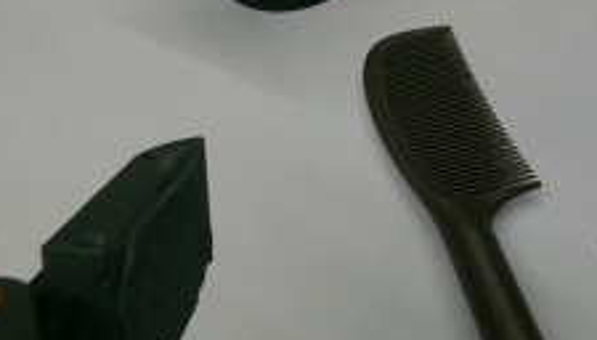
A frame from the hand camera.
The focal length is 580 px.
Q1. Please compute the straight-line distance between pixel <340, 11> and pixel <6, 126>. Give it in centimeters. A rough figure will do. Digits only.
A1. 18

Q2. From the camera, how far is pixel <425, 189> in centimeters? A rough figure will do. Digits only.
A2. 22

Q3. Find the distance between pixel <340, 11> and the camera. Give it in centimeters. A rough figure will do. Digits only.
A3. 30

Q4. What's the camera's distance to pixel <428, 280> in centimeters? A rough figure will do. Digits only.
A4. 21

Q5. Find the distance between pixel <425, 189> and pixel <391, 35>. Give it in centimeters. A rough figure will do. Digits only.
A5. 10

